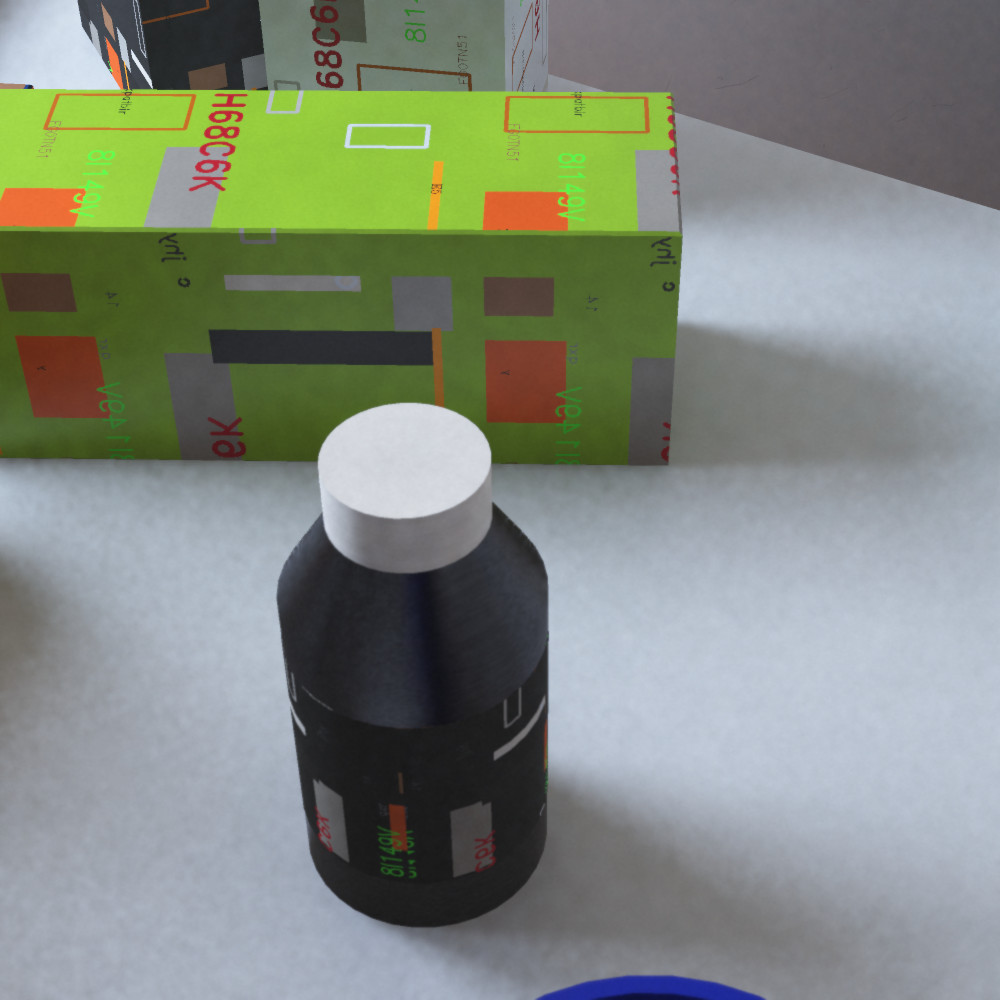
Give me the range from the camera to the bottle near (417, 673).
~33.3 cm
So which is further, the spot at pixel (539, 682) or the spot at pixel (385, 12)?
the spot at pixel (385, 12)
Work out how far the spot at pixel (649, 114) is from the bottle near (417, 673).
~19.3 cm
Please tell me the depth of the spot at pixel (649, 114) as seen from the camera.
~47.1 cm
